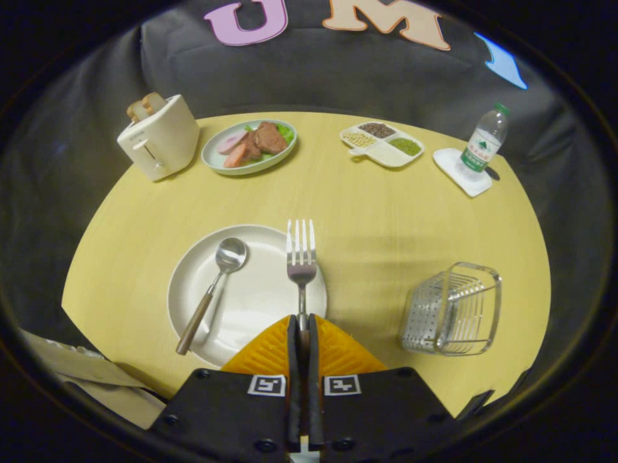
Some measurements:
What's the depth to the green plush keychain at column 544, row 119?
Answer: green plush keychain not found
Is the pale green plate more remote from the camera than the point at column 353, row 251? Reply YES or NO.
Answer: YES
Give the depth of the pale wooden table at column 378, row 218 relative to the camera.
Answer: 32.1 cm
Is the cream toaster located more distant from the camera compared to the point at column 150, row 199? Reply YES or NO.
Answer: NO
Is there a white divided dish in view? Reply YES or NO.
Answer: YES
